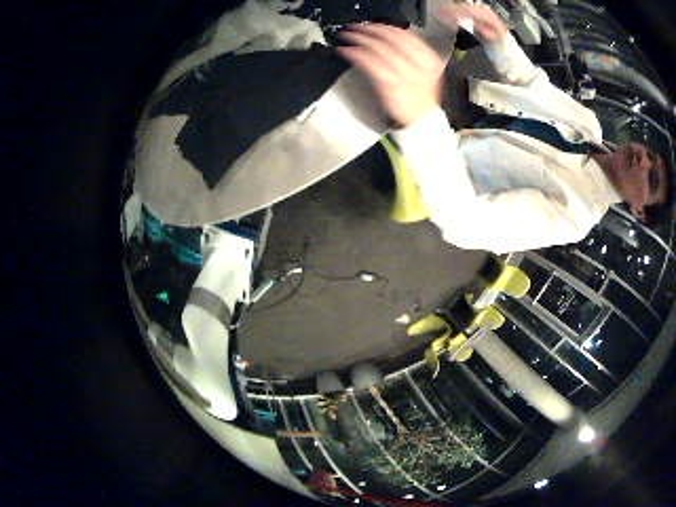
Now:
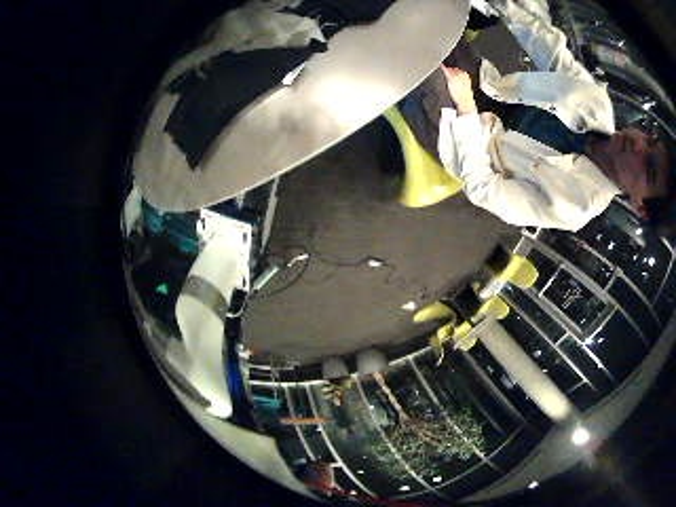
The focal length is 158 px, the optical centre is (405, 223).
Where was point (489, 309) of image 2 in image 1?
[483, 320]
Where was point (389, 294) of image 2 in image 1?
[383, 307]
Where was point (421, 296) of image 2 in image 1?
[415, 309]
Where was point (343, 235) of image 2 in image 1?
[336, 250]
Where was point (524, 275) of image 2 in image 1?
[517, 284]
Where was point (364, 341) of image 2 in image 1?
[359, 354]
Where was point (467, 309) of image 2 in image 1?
[462, 321]
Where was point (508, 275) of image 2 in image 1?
[500, 285]
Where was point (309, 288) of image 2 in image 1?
[304, 302]
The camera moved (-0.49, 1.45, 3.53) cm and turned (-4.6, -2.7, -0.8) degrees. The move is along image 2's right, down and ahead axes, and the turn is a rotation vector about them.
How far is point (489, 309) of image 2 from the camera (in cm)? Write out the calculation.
In image 1: (483, 320)
Lens distortion: too large to triangulate
Depth by eye ≈ 241.6 cm
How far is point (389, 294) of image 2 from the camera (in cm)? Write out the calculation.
In image 1: (383, 307)
Lens distortion: too large to triangulate
Depth by eye ≈ 166.5 cm
